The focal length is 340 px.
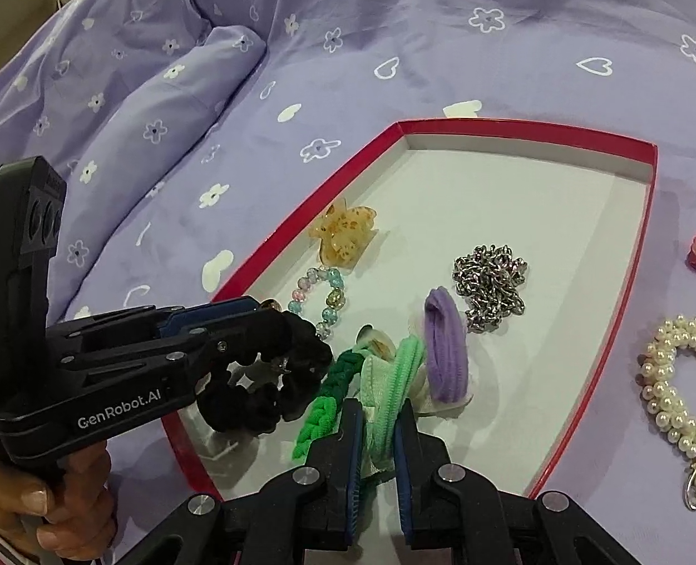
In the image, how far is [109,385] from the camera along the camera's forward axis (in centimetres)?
8.5

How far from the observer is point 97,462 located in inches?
4.43

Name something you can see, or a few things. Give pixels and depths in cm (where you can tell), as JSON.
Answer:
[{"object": "light green hair tie", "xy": [394, 384]}, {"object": "silver chain", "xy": [491, 284]}, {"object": "purple tie", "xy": [444, 351]}, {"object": "red-rimmed tray", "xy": [621, 293]}, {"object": "dark green braided tie", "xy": [327, 401]}, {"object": "folded duvet ridge", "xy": [143, 95], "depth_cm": 49.8}]

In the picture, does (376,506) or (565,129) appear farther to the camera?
(565,129)

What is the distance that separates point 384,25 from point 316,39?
143 mm

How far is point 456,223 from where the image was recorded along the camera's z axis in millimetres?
198

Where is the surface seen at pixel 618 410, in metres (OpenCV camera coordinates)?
(0.103, 0.046, 0.094)

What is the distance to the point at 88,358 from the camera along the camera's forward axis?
0.343 ft

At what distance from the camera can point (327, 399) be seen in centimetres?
14.5

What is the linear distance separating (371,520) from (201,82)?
69.2 cm

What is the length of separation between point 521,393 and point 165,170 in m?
0.634

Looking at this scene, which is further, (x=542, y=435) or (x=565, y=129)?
(x=565, y=129)

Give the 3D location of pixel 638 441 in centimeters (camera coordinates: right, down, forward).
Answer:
(10.7, 5.6, 8.2)

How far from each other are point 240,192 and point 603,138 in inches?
13.13

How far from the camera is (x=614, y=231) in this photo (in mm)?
139

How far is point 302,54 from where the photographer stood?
48.0 centimetres

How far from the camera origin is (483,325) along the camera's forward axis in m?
0.144

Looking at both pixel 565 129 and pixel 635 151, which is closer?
pixel 635 151
